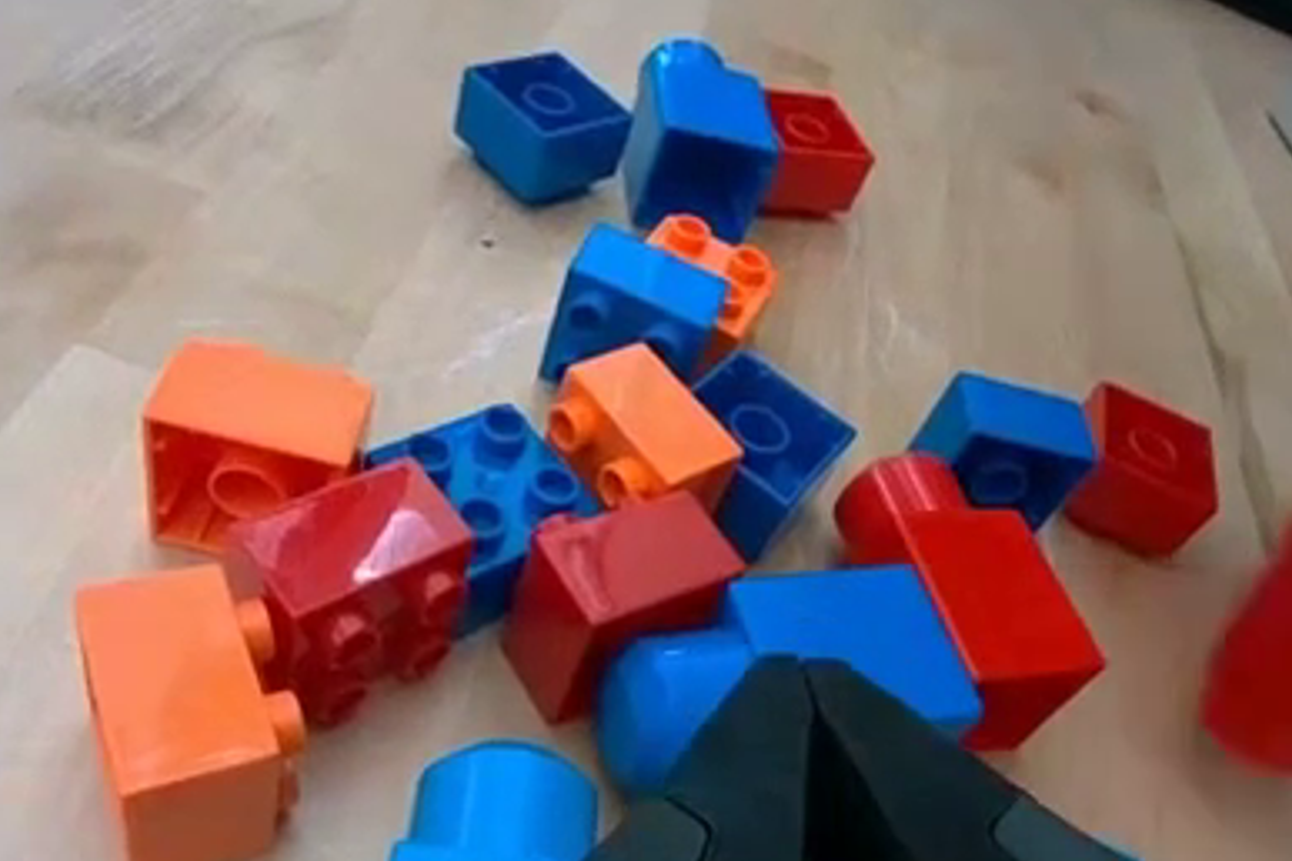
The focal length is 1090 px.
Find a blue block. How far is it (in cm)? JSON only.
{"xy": [539, 121], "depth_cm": 26.8}
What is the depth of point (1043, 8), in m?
0.502
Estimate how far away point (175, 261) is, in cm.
22.5
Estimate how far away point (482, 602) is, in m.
0.188
